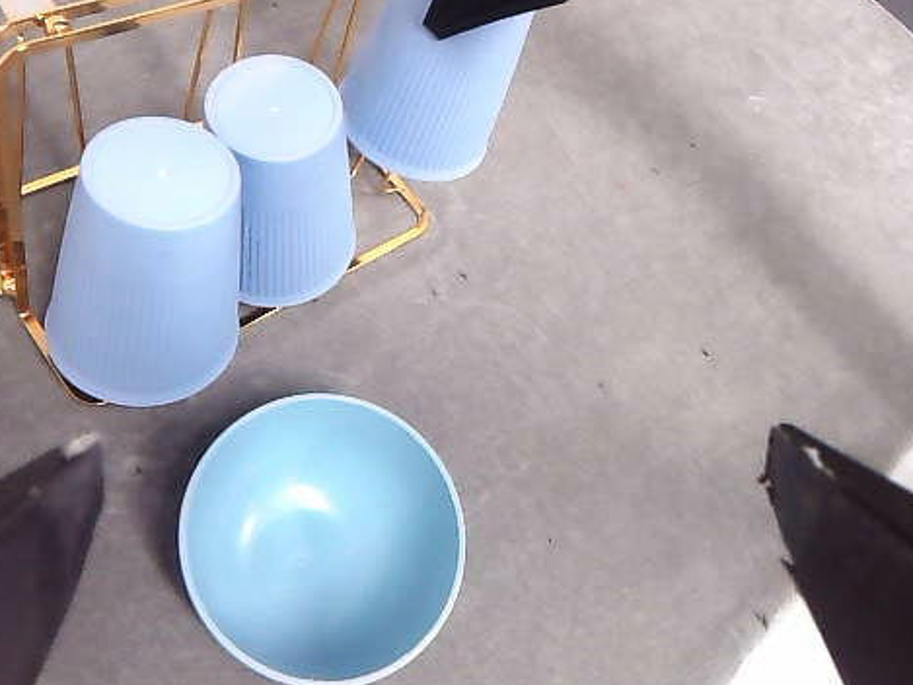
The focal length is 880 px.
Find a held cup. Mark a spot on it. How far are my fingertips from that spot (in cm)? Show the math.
Where the fingertips would meet: at (444, 456), depth ≈ 12.3 cm
Held cup: at (433, 76), depth ≈ 40.9 cm
Ahead = object depth - fingertip depth = 40.9 - 12.3 = 28.6 cm
Right of the fingertips ≈ -0.3 cm
Down from the fingertips ≈ -10.7 cm
Straight-line distance = √(ahead² + right² + down²) = √(28.6² + (-0.3)² + (-10.7)²) = 30.5 cm
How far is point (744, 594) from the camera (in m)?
0.485
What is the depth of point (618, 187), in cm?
63.8
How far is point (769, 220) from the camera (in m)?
0.671
